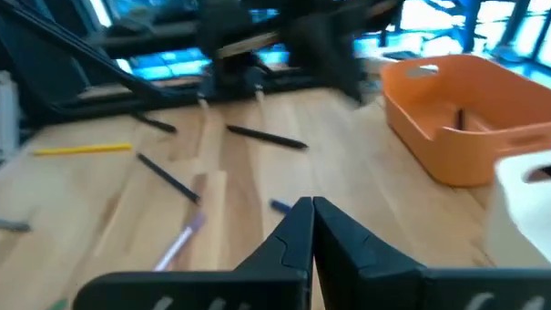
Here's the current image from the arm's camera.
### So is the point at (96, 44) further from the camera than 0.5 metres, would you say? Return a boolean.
True

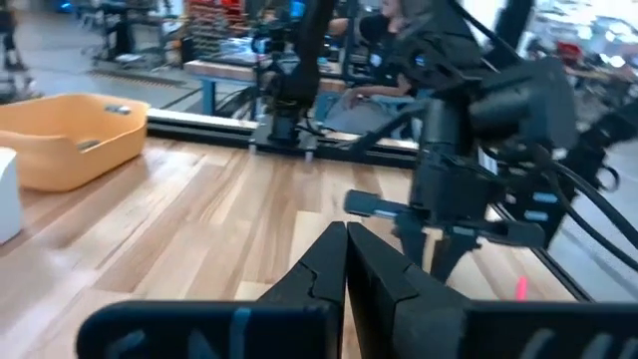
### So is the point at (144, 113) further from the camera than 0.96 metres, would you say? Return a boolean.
False

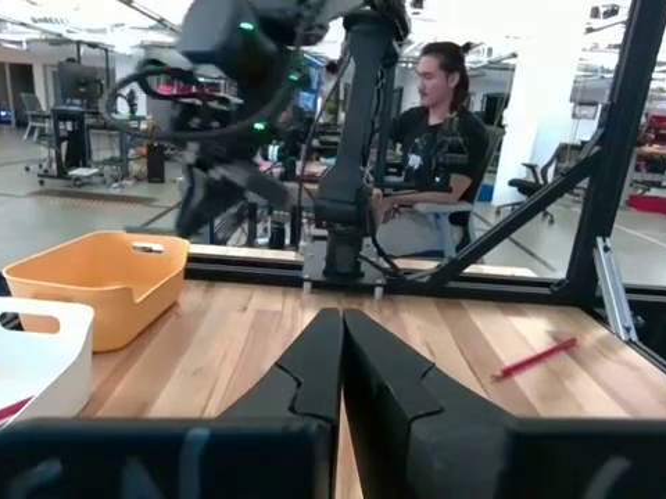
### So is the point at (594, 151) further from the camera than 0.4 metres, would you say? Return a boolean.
True

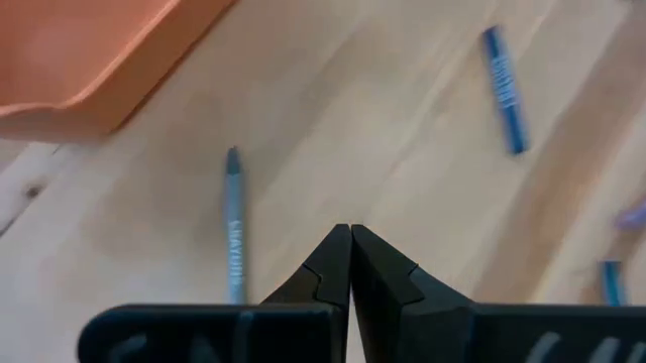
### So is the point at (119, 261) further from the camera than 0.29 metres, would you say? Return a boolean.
False

